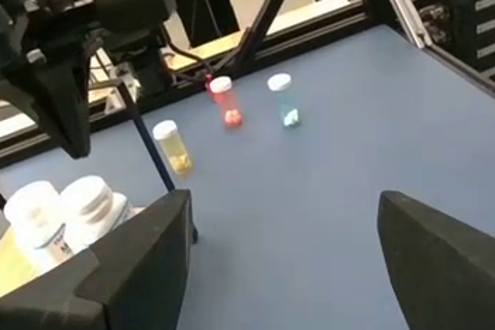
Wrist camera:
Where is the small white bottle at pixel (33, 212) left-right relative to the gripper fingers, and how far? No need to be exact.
To line the gripper up with the small white bottle at pixel (33, 212), it needs to move 17 cm left.
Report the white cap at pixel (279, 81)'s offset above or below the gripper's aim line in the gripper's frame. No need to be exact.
The up/down offset of the white cap at pixel (279, 81) from the tool axis, in the gripper's own frame, is 7 cm down.
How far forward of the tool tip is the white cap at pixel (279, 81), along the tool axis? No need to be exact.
The approach depth from the fingertips to the white cap at pixel (279, 81) is about 43 cm.
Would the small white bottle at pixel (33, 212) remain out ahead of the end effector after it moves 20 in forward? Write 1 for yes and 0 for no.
0
